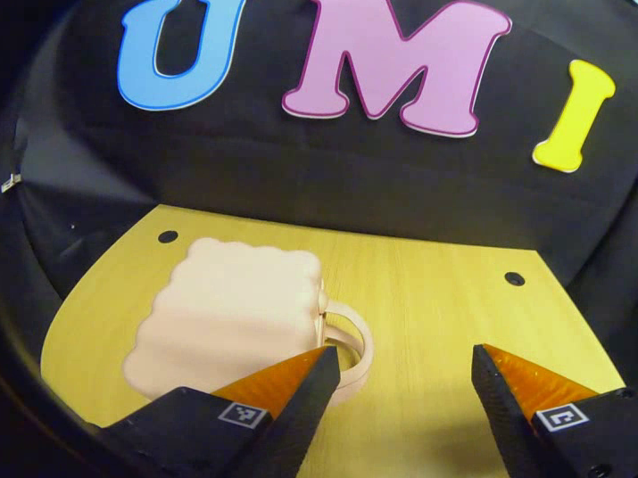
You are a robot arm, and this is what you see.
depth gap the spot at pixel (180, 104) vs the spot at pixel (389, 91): 0.064 m
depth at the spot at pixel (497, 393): 0.080 m
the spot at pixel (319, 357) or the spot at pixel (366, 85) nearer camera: the spot at pixel (319, 357)
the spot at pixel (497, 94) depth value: 0.363 m
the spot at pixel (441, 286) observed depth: 0.555 m
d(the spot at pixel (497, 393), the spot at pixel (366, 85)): 0.473 m
